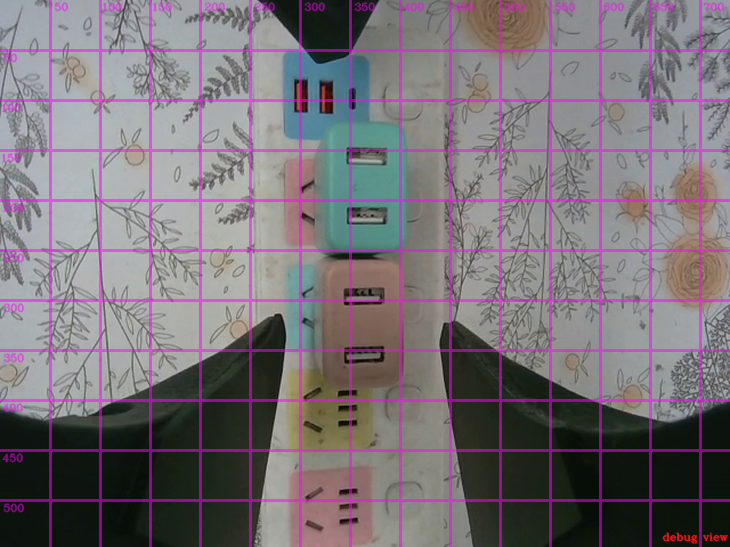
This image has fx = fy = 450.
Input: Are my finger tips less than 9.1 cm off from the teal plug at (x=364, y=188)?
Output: yes
